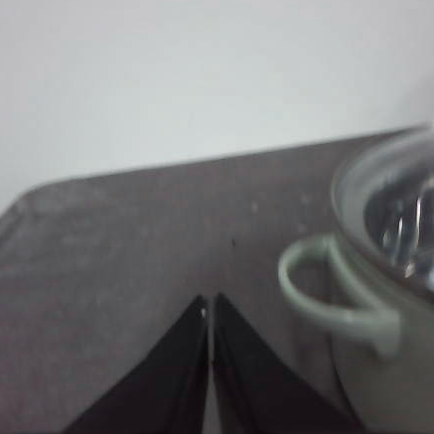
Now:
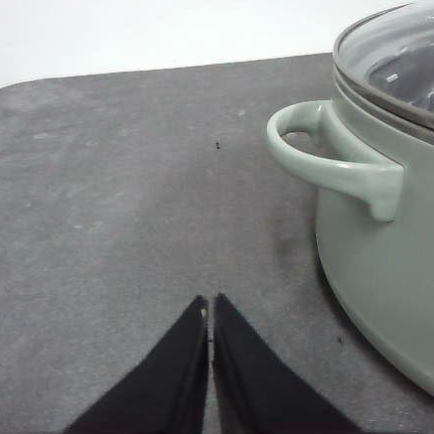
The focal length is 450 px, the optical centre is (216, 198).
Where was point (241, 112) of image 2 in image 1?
[254, 206]
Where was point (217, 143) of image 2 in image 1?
[233, 240]
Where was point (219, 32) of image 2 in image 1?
[230, 128]
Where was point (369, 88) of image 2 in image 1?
[365, 242]
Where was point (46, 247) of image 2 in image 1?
[78, 360]
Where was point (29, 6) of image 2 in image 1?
[56, 116]
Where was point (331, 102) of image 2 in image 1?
[334, 240]
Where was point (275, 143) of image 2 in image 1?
[287, 288]
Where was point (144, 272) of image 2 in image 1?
hidden
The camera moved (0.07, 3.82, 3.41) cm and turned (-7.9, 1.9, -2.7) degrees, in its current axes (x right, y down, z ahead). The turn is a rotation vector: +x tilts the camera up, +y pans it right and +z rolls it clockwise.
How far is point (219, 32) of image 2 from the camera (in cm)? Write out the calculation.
In image 1: (230, 128)
Lens distortion: small
With the camera's turn undone = (230, 128) rotated by (7.9, -1.9, 2.7) degrees = (220, 63)
Parallax in y = 63 − 32 = 31 px
Pixels from centre = 63 − 198 = -135 px
Depth = (focal length × move down − pixels from centre × move ahead) ÷ parallax = (450 × 3.82 − (-135) × 3.41) ÷ 31 = (1719 − (-460.35)) ÷ 31 = 2179.35 ÷ 31 = 70.3 cm
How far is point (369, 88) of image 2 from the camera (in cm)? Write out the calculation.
In image 1: (365, 242)
Lens distortion: small
With the camera's turn undone = (365, 242) rotated by (7.9, -1.9, 2.7) degrees = (347, 186)
Parallax in y = 186 − 88 = 98 px
Pixels from centre = 186 − 198 = -12 px
Depth = (focal length × move down − pixels from centre × move ahead) ÷ parallax = (450 × 3.82 − (-12) × 3.41) ÷ 98 = (1719 − (-40.92)) ÷ 98 = 1759.92 ÷ 98 = 18.0 cm
